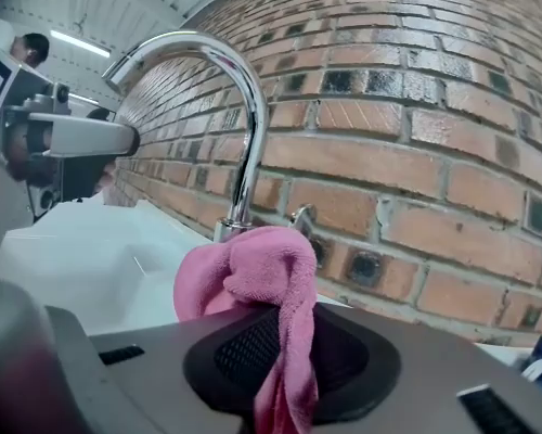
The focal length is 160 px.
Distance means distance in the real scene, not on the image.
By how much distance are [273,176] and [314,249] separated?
118 mm

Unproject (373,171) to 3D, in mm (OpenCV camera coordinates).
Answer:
(116, -53, 162)

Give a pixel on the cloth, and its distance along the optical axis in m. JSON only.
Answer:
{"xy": [259, 280], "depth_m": 0.086}

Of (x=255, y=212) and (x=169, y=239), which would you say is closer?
(x=255, y=212)

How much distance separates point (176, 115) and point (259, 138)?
0.483 metres

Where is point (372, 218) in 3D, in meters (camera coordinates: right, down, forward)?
(0.112, 0.002, 0.161)

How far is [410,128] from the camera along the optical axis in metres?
0.137

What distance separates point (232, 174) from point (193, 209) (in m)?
0.128

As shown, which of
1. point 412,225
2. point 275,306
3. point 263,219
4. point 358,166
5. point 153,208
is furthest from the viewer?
point 153,208

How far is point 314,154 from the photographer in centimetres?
20.2

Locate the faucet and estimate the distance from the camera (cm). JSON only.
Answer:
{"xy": [257, 118], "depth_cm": 14.8}

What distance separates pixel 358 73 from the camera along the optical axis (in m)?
0.170

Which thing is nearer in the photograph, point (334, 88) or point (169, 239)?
point (334, 88)

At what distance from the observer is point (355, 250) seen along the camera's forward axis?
169mm

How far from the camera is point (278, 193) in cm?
22.9

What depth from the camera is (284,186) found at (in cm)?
22.4

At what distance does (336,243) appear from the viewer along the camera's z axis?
0.182 m

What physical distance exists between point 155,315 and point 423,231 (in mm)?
337

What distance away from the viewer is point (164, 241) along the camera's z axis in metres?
0.316
